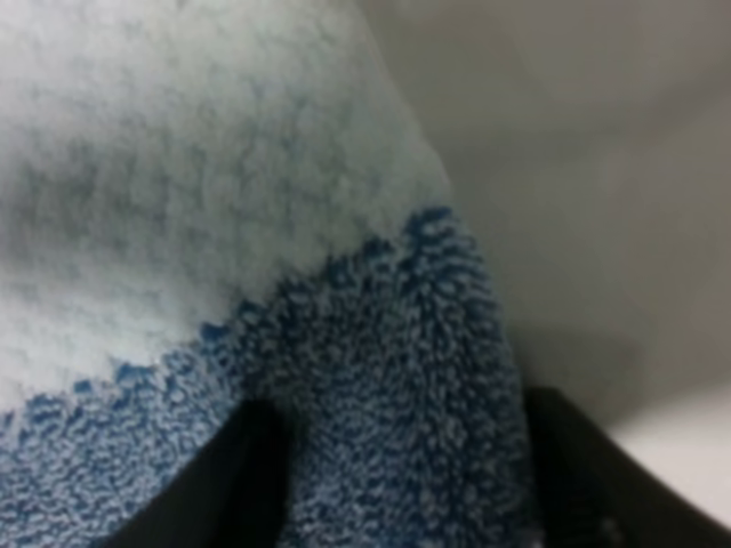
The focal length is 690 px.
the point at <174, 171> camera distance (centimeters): 10
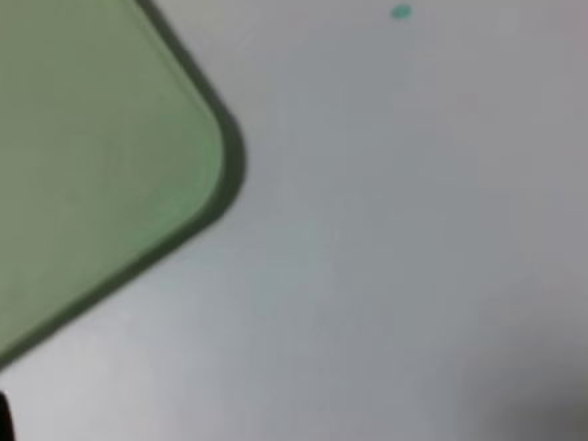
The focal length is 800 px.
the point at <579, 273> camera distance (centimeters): 31
